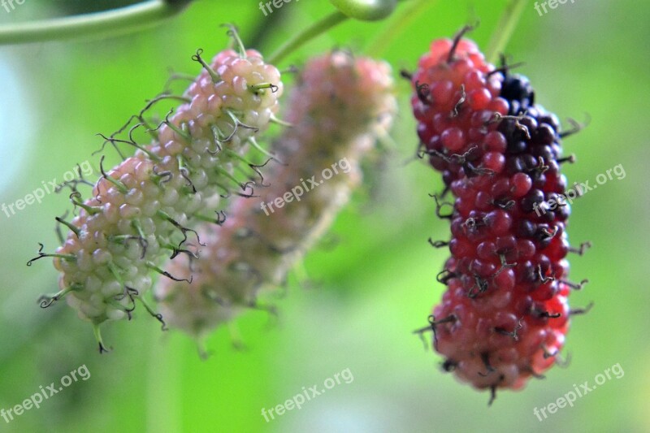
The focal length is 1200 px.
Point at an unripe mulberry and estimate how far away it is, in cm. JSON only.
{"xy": [494, 216], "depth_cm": 9.9}
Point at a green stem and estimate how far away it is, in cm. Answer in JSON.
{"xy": [307, 36], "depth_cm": 10.6}
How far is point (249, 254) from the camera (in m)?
0.121
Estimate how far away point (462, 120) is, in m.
0.102
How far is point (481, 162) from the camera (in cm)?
10.0
